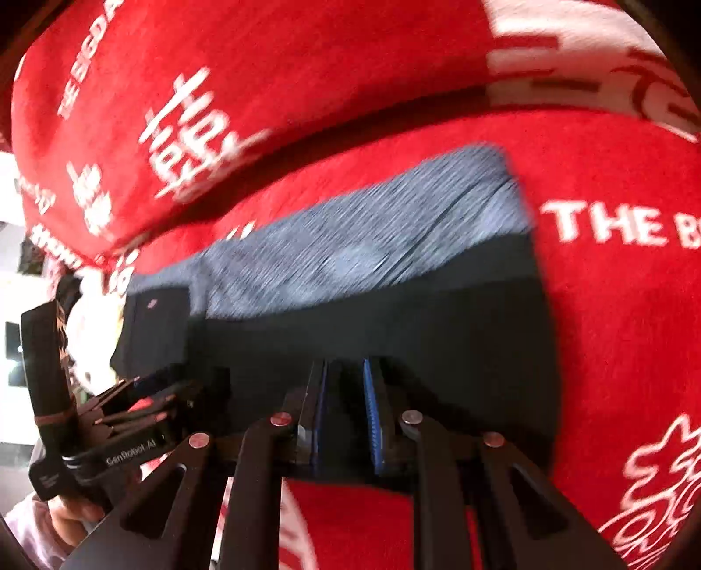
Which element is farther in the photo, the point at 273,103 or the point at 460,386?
the point at 273,103

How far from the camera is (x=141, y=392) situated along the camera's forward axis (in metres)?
0.17

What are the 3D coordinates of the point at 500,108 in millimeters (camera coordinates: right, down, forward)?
(127, -155, 151)

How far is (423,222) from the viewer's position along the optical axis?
135 mm

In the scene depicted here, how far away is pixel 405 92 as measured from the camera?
0.15 metres

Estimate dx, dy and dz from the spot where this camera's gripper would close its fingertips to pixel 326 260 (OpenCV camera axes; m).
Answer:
(-0.012, -0.059, 0.031)

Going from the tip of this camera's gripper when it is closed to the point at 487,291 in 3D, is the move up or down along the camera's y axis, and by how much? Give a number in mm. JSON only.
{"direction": "up", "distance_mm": 40}

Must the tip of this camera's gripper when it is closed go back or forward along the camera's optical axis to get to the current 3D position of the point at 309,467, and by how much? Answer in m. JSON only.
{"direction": "back", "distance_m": 0.066}

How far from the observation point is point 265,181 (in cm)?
27.3

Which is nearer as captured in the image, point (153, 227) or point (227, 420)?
point (227, 420)

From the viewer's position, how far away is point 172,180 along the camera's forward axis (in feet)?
0.83

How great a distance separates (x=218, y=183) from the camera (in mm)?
264

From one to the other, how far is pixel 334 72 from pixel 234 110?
0.09 metres

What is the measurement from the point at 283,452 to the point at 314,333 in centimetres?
9.0

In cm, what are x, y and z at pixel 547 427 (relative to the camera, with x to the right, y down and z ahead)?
(9.4, 6.0, 8.8)

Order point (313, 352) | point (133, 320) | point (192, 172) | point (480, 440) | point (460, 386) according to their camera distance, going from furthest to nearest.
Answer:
point (133, 320)
point (192, 172)
point (313, 352)
point (460, 386)
point (480, 440)

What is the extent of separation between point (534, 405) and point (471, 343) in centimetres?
4.5

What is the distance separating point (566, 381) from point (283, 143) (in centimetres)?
27.3

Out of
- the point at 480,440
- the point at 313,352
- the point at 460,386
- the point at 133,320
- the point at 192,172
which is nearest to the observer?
the point at 480,440

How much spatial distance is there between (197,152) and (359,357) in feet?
0.83

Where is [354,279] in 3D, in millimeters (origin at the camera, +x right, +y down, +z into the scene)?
(6, -10, 150)

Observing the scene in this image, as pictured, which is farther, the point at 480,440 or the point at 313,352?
the point at 313,352

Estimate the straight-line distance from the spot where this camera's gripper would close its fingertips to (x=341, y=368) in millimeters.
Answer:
10

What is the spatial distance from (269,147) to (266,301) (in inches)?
5.68

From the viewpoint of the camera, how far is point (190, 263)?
274mm

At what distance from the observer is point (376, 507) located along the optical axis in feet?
0.43

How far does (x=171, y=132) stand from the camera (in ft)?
0.66
